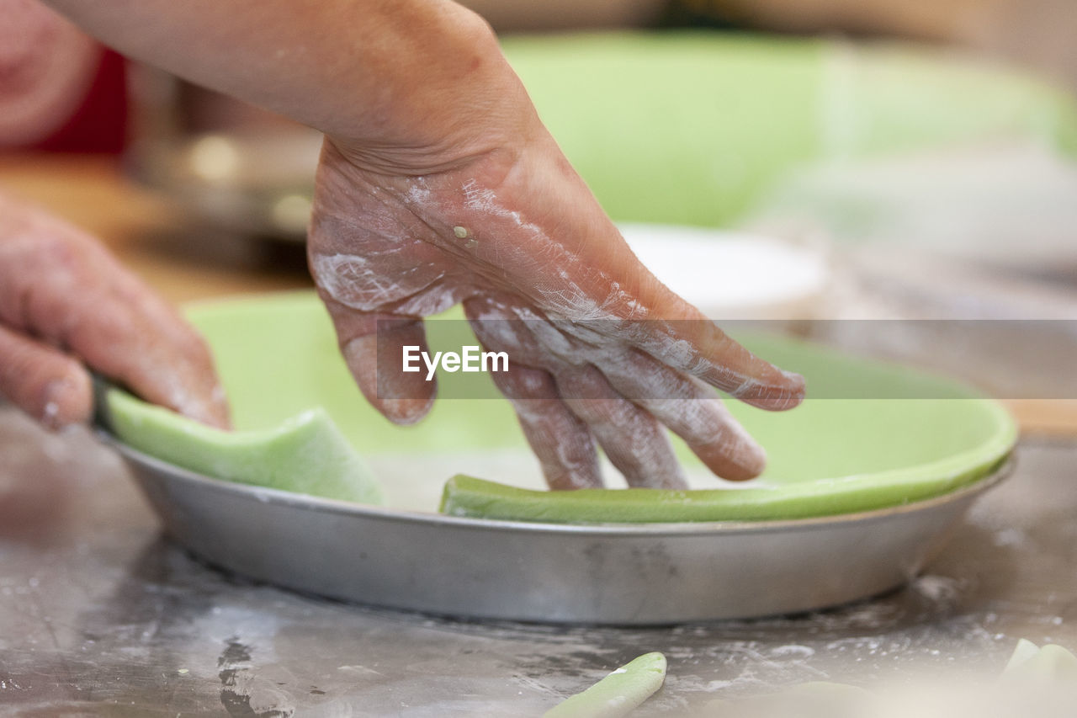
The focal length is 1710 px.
* **closer one (the green dough seen at (473,428), the stainless steel pan seen at (550,555)):** stainless steel pan
